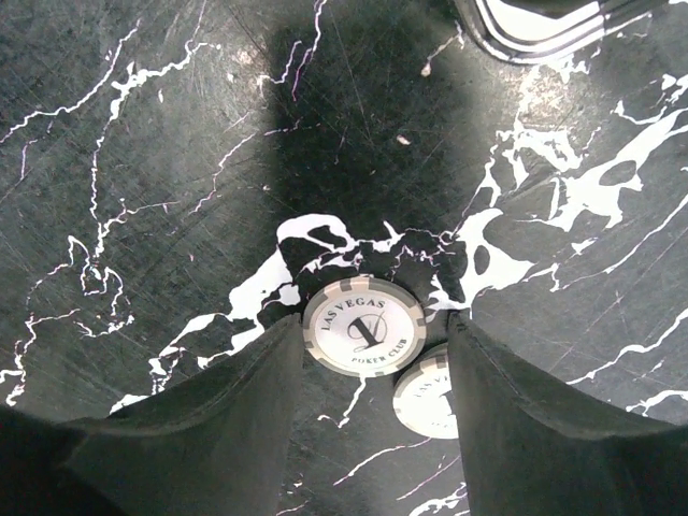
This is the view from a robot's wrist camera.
Camera-to-point at (424, 186) range? Tell me briefly.
Answer: 12.4 cm or so.
From the camera's point of view, how much farther is the point at (474, 317) than the point at (673, 143)? Tell me briefly.
Answer: Looks like 3.5 cm.
What's the range from the camera to the point at (564, 254)? Tell me briefly.
Answer: 13.1 cm.
What depth does the camera see the point at (354, 398) at? Answer in a sentence.
Answer: I'd say 17.0 cm.
Camera distance of the point at (77, 154)? Answer in a sentence.
Answer: The camera is 12.7 cm from the point at (77, 154).
Is the point at (13, 112) in excess of 20 cm from the lens? True or false?
Answer: False.
Q: distance between the point at (354, 398) and the point at (474, 317)? Tell me briefly.
Answer: About 5.5 cm, straight-line.
